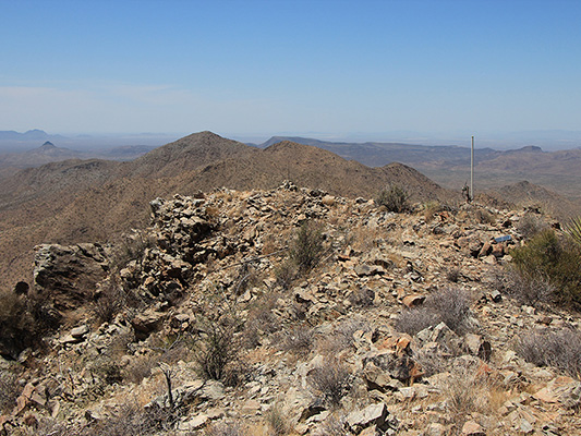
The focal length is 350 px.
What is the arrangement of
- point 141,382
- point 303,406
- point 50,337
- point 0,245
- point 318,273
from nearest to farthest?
1. point 303,406
2. point 141,382
3. point 318,273
4. point 50,337
5. point 0,245

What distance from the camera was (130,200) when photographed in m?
41.1

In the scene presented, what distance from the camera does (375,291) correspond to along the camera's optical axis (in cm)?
642

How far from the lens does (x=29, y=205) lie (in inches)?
2301

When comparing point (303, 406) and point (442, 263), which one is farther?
point (442, 263)

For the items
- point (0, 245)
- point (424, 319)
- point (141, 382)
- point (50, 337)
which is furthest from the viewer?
point (0, 245)

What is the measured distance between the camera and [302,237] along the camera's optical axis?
8813 millimetres

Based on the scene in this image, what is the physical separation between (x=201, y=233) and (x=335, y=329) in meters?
6.91

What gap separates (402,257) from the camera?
293 inches

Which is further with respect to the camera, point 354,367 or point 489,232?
point 489,232

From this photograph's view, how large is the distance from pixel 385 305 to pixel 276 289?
2867 millimetres

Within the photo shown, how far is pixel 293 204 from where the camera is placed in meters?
12.2

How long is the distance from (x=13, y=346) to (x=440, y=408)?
11719mm

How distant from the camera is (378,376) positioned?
391cm

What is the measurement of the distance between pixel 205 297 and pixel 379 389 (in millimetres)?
6011

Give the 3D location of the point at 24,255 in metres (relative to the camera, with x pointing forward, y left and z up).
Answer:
(31.97, 24.52, -3.46)

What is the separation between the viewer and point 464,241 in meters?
8.00

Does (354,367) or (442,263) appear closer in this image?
(354,367)

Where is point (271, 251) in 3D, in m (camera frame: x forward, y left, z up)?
(10.08, 0.54, -0.95)

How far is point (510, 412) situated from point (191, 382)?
4.07m

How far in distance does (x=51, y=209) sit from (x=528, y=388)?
6239 centimetres

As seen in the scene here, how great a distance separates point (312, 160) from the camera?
49447mm

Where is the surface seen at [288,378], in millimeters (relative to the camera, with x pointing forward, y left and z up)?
(4786, 32, -2183)
